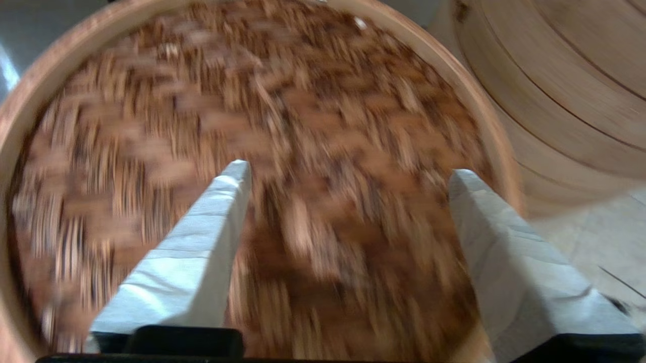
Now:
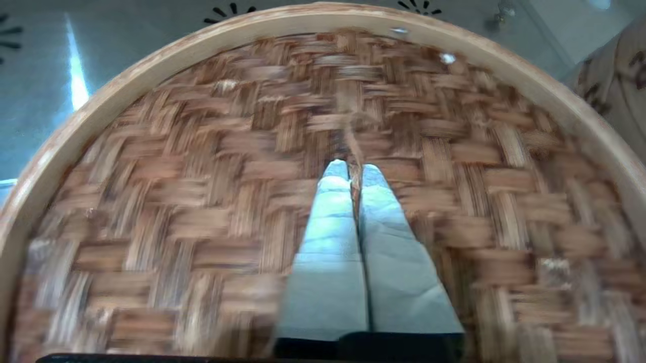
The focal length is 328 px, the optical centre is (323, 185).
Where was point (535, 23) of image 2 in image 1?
out of view
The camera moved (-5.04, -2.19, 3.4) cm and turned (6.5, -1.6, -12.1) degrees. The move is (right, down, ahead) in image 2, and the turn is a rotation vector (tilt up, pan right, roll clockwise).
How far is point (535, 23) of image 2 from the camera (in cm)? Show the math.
Same point in image 1: out of view, so can't triangulate
Depth ≈ 46.0 cm
